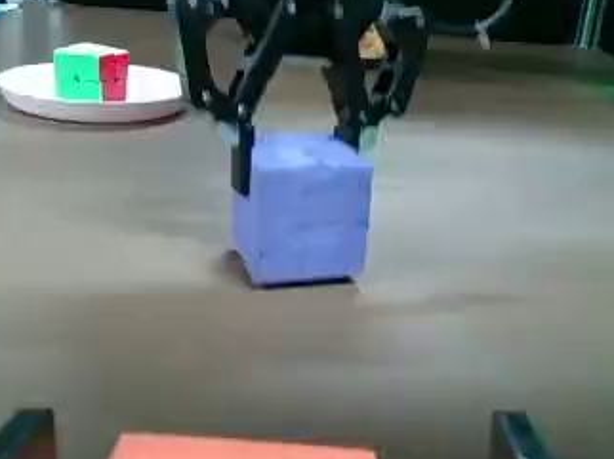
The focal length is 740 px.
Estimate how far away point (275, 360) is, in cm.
31.8
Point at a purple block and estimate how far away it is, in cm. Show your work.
Location: (302, 218)
Edge pixels: (296, 283), (307, 135)
Apparent span = √((307 - 296)² + (283 - 135)²) = 148 px
Physical span ≈ 7.8 cm
Depth = focal length × physical span / apparent span = 740 × 7.8 / 148 = 39.0 cm
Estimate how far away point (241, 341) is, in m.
0.331
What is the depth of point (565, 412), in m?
0.302
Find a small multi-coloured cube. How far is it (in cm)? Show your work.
Location: (90, 71)
Edge pixels: (56, 72), (126, 72)
Apparent span = 126 - 56 = 70 px
Physical span ≈ 6.3 cm
Depth = focal length × physical span / apparent span = 740 × 6.3 / 70 = 66.6 cm
